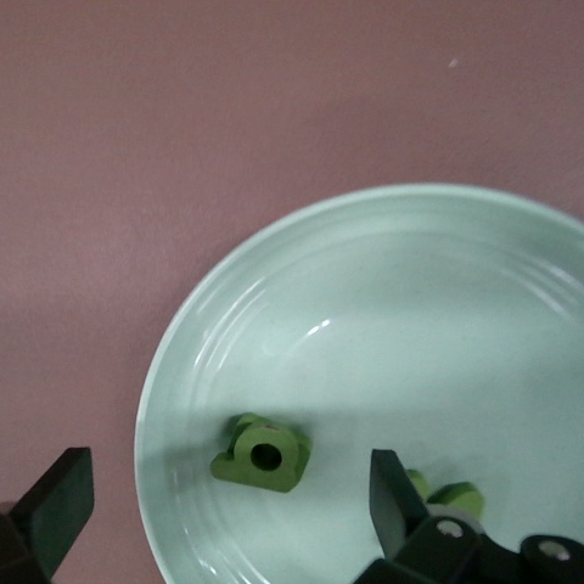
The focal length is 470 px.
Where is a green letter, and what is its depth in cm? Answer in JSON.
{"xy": [263, 453], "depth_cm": 18.0}
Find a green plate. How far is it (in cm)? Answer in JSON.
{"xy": [453, 304], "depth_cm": 17.5}
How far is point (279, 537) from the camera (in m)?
0.191
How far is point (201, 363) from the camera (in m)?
0.182
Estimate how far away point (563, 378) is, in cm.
17.0
